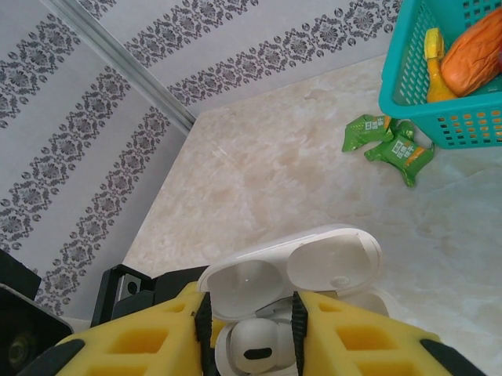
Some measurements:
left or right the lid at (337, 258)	Right
